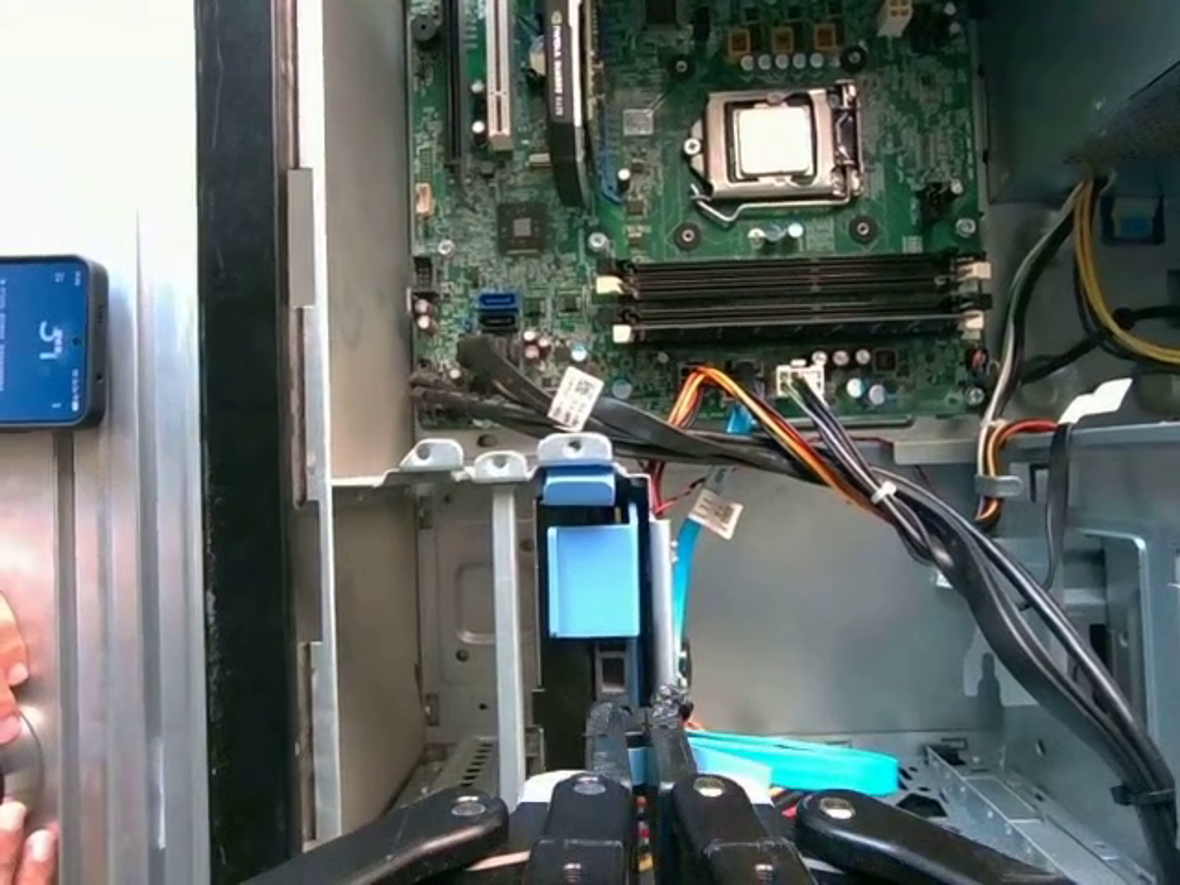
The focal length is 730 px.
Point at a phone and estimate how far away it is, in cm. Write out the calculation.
Location: (47, 342)
Edges: (52, 257), (52, 428)
Apparent size = 428 - 257 = 171 px
True size ≈ 7.8 cm
Depth = focal length * true size / apparent size = 730 * 7.8 / 171 = 33.3 cm
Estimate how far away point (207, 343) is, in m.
0.159
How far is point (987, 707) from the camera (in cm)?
31.9
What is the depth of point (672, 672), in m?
0.180
